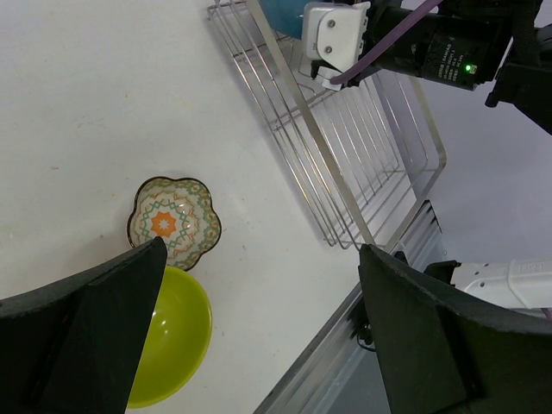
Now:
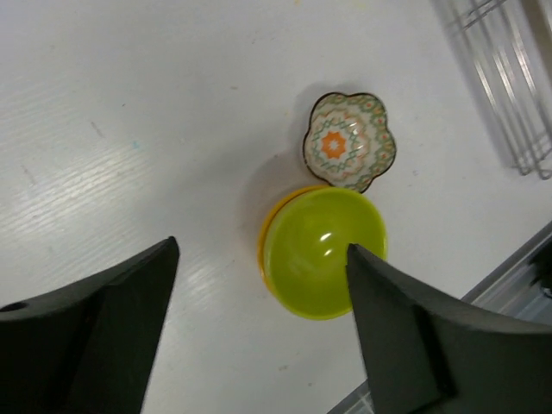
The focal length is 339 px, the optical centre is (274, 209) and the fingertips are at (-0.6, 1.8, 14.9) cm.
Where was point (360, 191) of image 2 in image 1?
[188, 267]
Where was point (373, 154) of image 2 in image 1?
[202, 232]
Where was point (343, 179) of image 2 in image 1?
[174, 257]
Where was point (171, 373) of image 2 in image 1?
out of view
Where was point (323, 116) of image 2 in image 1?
[152, 197]
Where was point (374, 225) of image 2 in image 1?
[200, 303]
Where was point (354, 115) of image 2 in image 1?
[183, 196]
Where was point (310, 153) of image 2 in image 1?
[139, 232]
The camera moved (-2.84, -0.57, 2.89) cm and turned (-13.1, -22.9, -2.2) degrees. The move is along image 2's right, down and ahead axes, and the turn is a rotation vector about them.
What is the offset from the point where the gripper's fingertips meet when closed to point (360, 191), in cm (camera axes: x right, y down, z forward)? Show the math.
Match in image 1: (188, 267)
Lens distortion: small
Corrected for the turn = (188, 267) rotated by (13.1, 22.9, 2.2) degrees = (326, 187)
Shift in x = 326 - 360 = -34 px
Pixels from centre = 326 - 274 = 52 px
Depth = (focal length * move right - pixels from centre * move ahead) / shift = (339 * (-2.84) - 52 * 2.89) / (-34) = (-962.76 - 150.28) / (-34) = -1113.04 / (-34) = 32.7 cm
Right of the camera = (x - centre x) * depth / focal length = (360 - 274) * 32.7 / 339 = 8.3 cm
Down from the camera = (y - centre y) * depth / focal length = (191 - 209) * 32.7 / 339 = -1.7 cm
Offset = (right, down, depth) - fingertips = (8.3, -1.7, 32.7) - (-0.6, 1.8, 14.9) = (8.9, -3.5, 17.8) cm
Would the fingertips close on that exact spot? no
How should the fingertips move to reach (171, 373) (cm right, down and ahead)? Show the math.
Match in image 1: out of view, so can't triangulate
Depth ~ 32.3 cm
Right of the camera ~ -10.0 cm
Down from the camera ~ 15.8 cm
Offset = (right, down, depth) - fingertips = (-10.0, 15.8, 32.3) - (-0.6, 1.8, 14.9) = (-9.4, 14.0, 17.4) cm
Would the fingertips close on that exact spot? no
